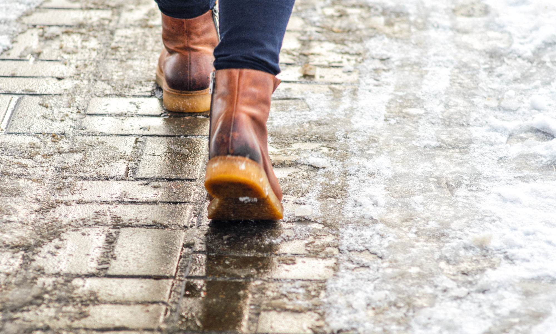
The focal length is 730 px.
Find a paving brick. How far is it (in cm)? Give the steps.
Pixel: (262, 267)
Endpoints: (191, 266), (333, 268)
Apparent size = √((333 − 191)² + (268 − 266)²) = 142 px
Real size ≈ 20.0 cm
Depth = focal length × real size ÷ apparent size = 730 × 20.0 ÷ 142 = 102.8 cm
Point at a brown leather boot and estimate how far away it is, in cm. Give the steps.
Pixel: (241, 147)
Endpoints: (239, 69), (243, 218)
Apparent size = √((243 − 239)² + (218 − 69)²) = 149 px
Real size ≈ 21.0 cm
Depth = focal length × real size ÷ apparent size = 730 × 21.0 ÷ 149 = 102.9 cm
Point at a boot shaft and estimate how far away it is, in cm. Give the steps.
Pixel: (240, 113)
Endpoints: (235, 154), (245, 69)
Apparent size = √((245 − 235)² + (154 − 69)²) = 86 px
Real size ≈ 12.0 cm
Depth = focal length × real size ÷ apparent size = 730 × 12.0 ÷ 86 = 101.9 cm
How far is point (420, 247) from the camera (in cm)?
106.7
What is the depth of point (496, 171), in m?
1.236
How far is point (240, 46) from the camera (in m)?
1.014
